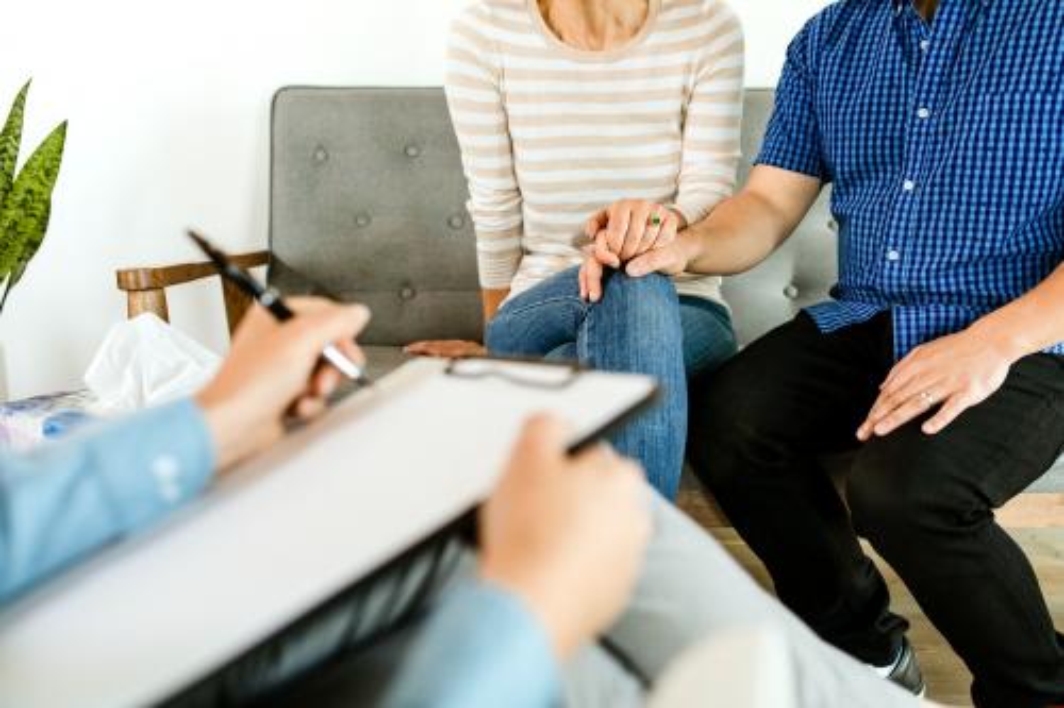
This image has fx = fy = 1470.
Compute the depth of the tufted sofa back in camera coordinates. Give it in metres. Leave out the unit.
1.95
